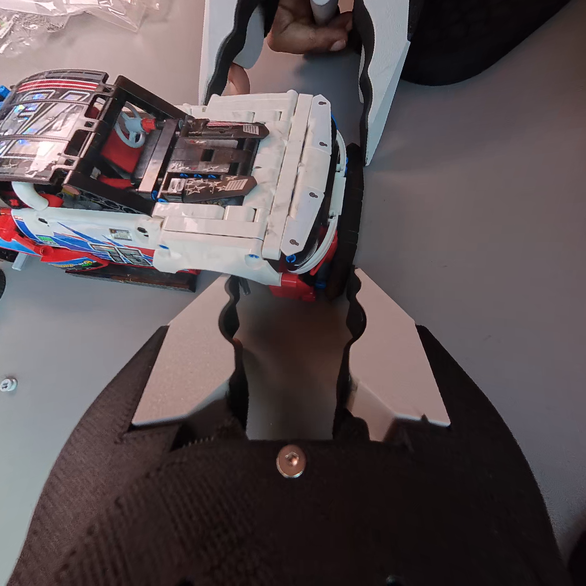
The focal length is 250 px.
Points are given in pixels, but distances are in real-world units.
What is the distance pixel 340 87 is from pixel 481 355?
22.3 cm

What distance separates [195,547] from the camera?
0.040 metres

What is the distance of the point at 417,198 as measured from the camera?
6.45 inches

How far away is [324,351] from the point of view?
143mm

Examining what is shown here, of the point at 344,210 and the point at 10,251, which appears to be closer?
the point at 344,210

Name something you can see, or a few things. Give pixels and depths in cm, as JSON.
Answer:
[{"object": "metal screw", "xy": [291, 464], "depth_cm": 5.3}, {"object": "grey counter", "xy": [475, 253], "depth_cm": 14.8}, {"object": "desk", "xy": [475, 285], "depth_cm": 14.2}, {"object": "lego car", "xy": [222, 203], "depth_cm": 12.6}]

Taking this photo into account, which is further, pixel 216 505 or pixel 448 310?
pixel 448 310

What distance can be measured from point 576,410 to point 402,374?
119 millimetres

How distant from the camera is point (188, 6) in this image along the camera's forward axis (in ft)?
0.869

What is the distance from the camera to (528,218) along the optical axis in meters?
0.150

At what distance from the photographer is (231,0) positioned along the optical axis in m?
0.137

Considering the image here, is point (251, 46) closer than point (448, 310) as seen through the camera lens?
No

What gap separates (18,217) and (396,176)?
0.761 ft

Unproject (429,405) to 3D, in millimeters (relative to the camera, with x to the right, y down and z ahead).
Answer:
(36, 30, 65)

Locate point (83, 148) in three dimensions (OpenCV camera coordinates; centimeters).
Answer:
(-10.2, -7.0, 11.9)

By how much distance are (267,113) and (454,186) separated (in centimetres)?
12.7

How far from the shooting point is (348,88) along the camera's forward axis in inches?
7.89

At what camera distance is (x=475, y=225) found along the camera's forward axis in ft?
0.502
